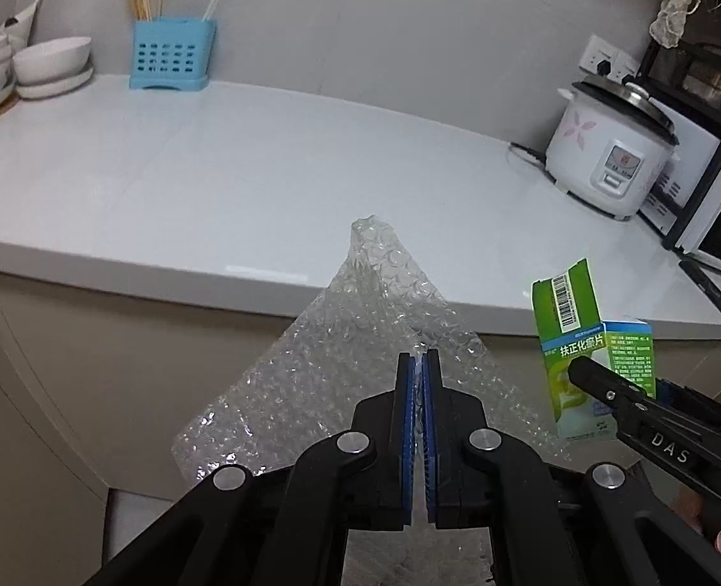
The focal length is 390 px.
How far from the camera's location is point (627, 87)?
48.4 cm

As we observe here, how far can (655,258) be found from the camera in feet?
1.808

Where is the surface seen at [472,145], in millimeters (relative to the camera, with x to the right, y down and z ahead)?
(210, -284, 697)

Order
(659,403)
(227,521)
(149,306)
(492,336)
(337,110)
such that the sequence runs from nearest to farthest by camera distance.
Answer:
(227,521) → (659,403) → (149,306) → (492,336) → (337,110)

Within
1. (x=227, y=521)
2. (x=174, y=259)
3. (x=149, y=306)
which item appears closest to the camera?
(x=227, y=521)

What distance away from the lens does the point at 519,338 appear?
407 millimetres

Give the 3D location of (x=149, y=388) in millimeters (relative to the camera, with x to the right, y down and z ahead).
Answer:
(-258, 116, 420)

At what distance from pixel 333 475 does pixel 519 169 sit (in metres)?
0.728

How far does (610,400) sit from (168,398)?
0.461 metres

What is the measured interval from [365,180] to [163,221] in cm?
24.7

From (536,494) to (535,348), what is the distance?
40.5 cm

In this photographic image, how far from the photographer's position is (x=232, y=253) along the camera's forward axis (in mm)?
310

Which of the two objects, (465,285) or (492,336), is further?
(492,336)

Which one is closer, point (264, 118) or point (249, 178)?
point (249, 178)

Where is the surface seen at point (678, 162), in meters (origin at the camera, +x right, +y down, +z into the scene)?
(0.646, -0.266, 0.581)

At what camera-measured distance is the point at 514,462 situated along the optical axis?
2.64 inches

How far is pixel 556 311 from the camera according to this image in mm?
220

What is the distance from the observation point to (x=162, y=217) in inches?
12.72

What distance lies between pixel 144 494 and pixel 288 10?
1.021m

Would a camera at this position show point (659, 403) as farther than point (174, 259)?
No

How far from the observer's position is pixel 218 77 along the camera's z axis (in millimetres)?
658

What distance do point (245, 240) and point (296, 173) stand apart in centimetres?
14.8

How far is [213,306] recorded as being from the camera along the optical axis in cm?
31.9
